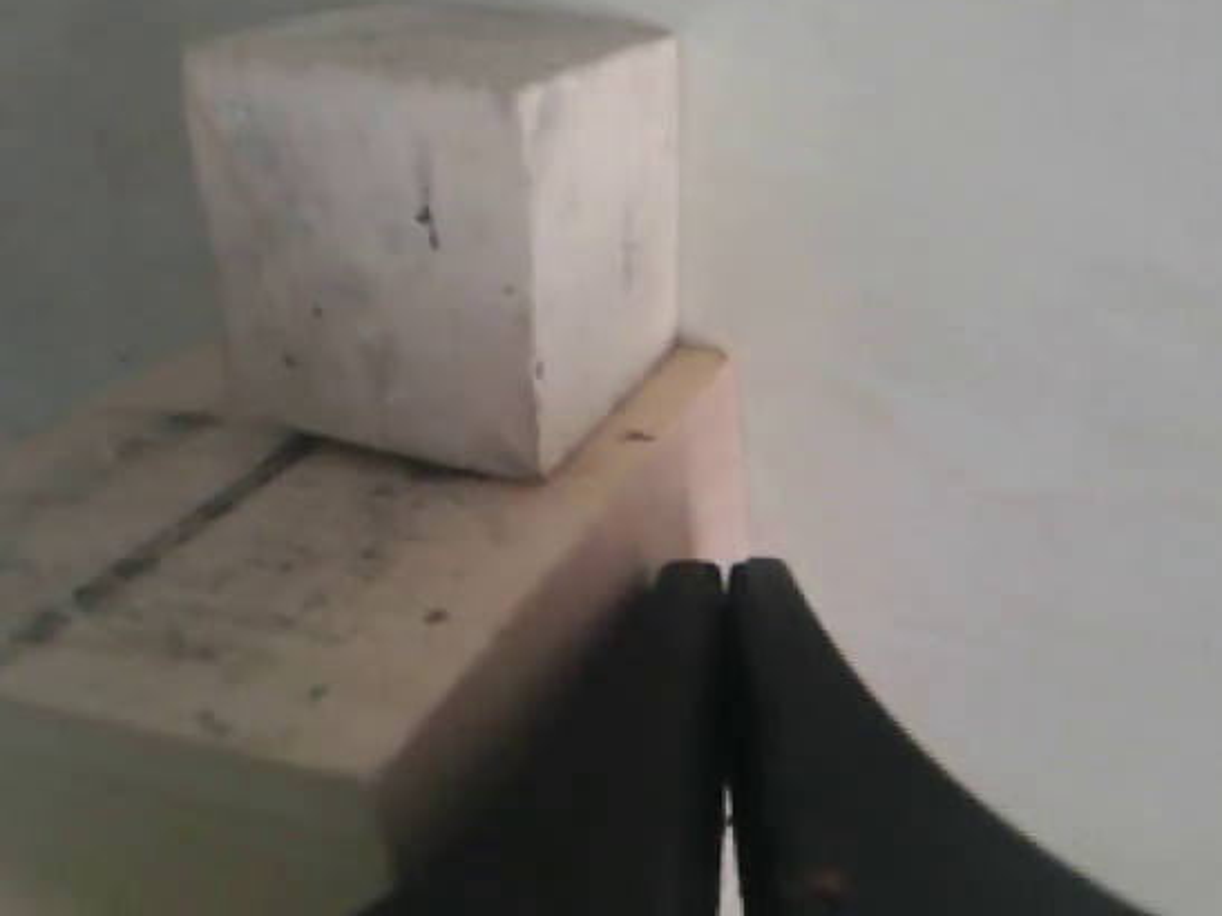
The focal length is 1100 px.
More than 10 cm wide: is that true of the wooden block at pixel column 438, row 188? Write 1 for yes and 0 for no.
0
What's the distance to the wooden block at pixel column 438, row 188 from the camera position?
10.1 cm.
